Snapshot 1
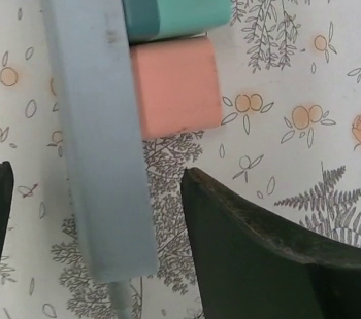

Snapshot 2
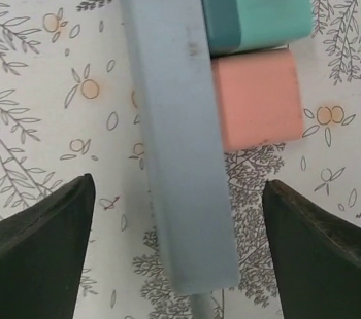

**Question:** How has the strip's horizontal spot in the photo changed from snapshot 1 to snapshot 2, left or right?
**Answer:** right

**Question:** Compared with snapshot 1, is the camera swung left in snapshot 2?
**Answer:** yes

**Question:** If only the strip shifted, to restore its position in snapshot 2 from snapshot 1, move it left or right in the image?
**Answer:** right

